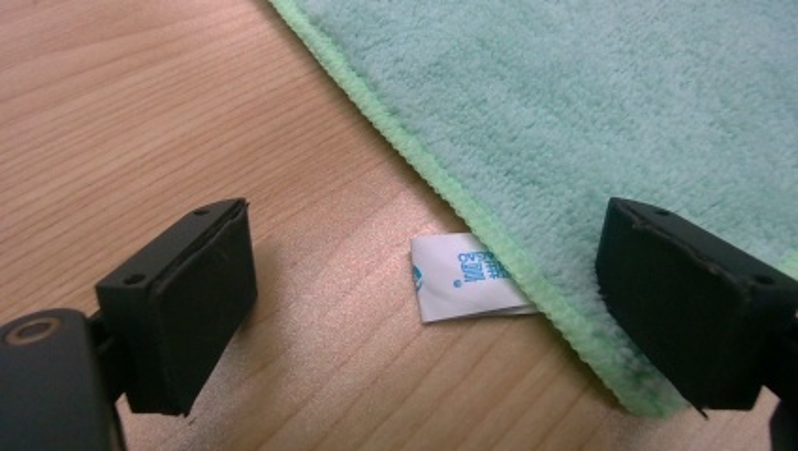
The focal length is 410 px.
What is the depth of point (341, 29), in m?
0.130
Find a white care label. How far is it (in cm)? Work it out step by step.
Pixel: (467, 286)
Edges: (469, 233), (477, 314)
Size in pixels = √((477 - 469)² + (314 - 233)²) = 81 px
Actual size ≈ 1.9 cm
Distance = focal length · actual size / size in pixels = 410 · 1.9 / 81 = 9.6 cm
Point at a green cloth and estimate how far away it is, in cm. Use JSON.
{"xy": [552, 106], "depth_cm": 11.3}
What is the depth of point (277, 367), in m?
0.092
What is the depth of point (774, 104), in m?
0.119
